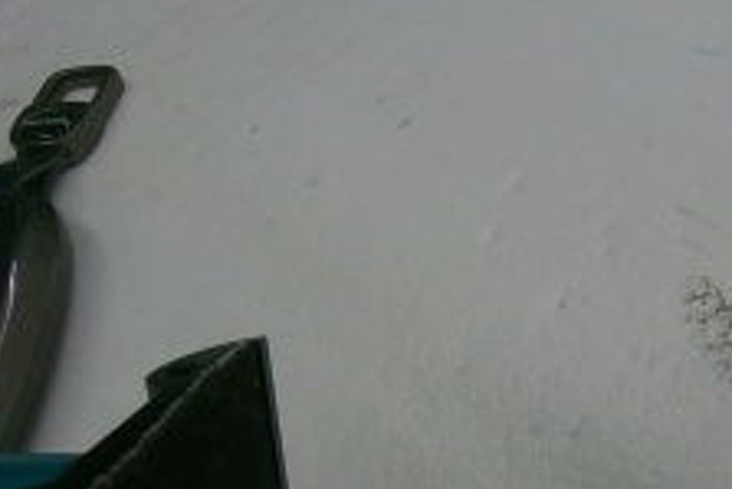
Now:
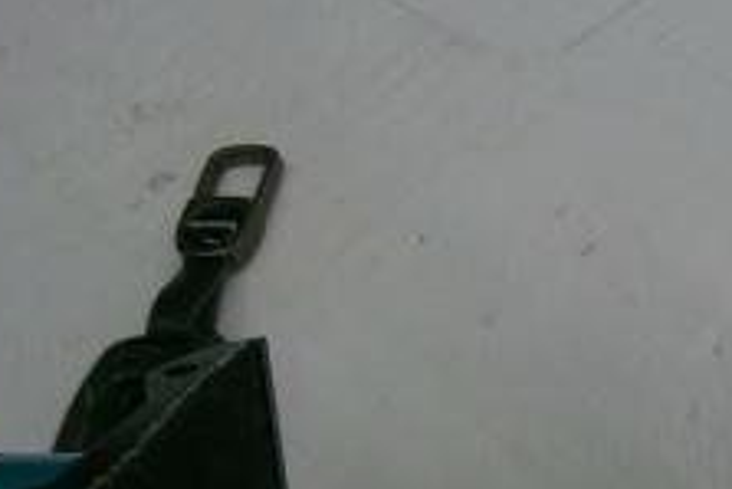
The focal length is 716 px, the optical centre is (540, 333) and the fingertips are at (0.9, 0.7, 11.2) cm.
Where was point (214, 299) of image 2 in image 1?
[47, 178]
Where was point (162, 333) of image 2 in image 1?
out of view
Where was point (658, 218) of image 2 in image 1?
[469, 96]
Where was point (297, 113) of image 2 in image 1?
[140, 45]
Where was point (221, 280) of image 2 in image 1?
[55, 165]
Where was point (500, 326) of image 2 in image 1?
[324, 185]
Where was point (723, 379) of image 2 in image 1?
[524, 205]
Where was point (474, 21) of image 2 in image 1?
out of view
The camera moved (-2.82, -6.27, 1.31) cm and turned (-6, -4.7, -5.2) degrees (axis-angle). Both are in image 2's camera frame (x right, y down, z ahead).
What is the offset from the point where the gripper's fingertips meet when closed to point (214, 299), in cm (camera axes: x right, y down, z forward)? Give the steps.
In image 1: (47, 178)
Lens distortion: small
Corrected for the turn = (47, 178) rotated by (6, 4.7, 5.2) degrees = (134, 66)
Parallax in y = 66 − 299 = -233 px
Pixels from centre = 66 − 333 = -267 px
Depth = (focal length × move down − pixels from centre × move ahead) / parallax = (716 × (-6.27) − (-267) × 1.31) / (-233) = (-4489.32 − (-349.77)) / (-233) = -4139.55 / (-233) = 17.8 cm
Right of the camera = (x − centre x) × depth / focal length = (214 − 540) × 17.8 / 716 = -8.1 cm
Down from the camera = (y − centre y) × depth / focal length = (299 − 333) × 17.8 / 716 = -0.8 cm
Offset = (right, down, depth) − fingertips = (-8.1, -0.8, 17.8) − (0.9, 0.7, 11.2) = (-9.0, -1.5, 6.6) cm
Between the fingers? no
